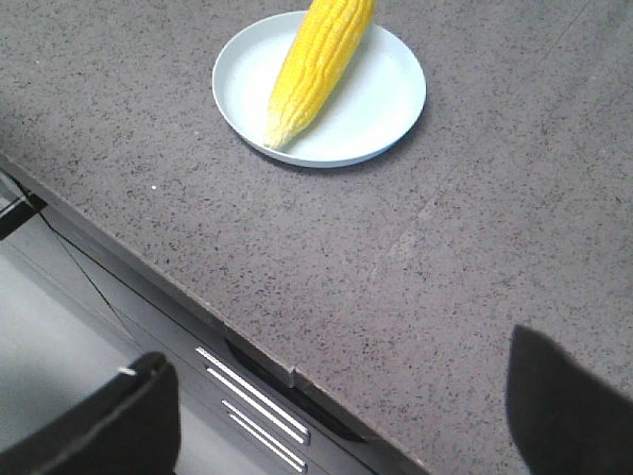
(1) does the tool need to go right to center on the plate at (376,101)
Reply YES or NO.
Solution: YES
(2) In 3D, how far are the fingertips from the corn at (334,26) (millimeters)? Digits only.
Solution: 382
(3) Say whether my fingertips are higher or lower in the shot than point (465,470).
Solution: higher
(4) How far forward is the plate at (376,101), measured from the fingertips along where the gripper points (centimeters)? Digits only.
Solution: 38.3
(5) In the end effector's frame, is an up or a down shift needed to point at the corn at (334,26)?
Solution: up
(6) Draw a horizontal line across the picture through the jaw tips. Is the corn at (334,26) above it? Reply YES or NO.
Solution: YES
